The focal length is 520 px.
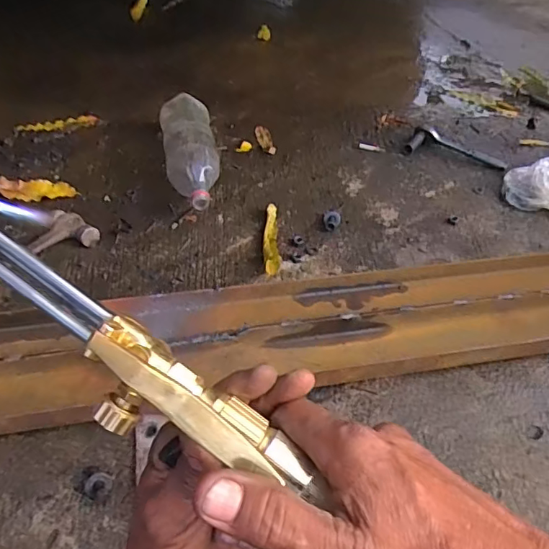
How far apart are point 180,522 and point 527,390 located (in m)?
0.55

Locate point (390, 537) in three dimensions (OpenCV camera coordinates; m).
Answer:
(0.045, 0.102, 0.201)

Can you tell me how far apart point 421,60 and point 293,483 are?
129.4cm

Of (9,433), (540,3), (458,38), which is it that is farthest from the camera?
(540,3)

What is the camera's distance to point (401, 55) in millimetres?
1331

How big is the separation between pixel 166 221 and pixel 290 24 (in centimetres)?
86.9

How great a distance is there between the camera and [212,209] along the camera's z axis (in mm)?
865

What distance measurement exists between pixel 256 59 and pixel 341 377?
0.90 meters

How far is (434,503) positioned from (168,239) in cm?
66.4

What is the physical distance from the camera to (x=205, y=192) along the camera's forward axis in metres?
0.82

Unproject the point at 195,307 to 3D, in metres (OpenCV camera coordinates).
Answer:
(-0.106, 0.044, 0.700)

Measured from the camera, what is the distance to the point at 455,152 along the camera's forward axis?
1009 millimetres

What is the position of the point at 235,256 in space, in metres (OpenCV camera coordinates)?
(-0.061, -0.027, 0.800)

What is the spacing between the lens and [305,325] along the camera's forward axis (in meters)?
0.67

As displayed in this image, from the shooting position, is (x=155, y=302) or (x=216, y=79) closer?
(x=155, y=302)

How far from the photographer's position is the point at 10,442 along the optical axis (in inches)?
22.87

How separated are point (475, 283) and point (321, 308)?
0.24 meters

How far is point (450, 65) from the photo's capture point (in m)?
1.30

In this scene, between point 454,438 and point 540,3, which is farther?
point 540,3

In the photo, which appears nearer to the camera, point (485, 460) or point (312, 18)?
point (485, 460)

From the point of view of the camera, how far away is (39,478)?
21.85 inches

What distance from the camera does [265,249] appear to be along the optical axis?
2.588 ft

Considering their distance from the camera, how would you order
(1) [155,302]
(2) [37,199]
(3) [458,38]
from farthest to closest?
1. (3) [458,38]
2. (2) [37,199]
3. (1) [155,302]
